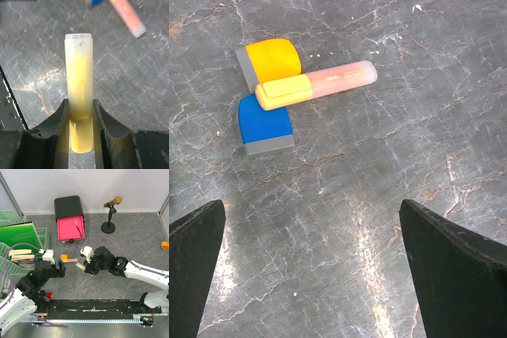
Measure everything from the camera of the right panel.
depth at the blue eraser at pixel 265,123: 10.2 inches
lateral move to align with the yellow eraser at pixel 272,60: left by 1.4 inches
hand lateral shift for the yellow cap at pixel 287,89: left by 0.8 inches
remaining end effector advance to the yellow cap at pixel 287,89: 5.1 inches
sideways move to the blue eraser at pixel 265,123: left by 1.6 inches
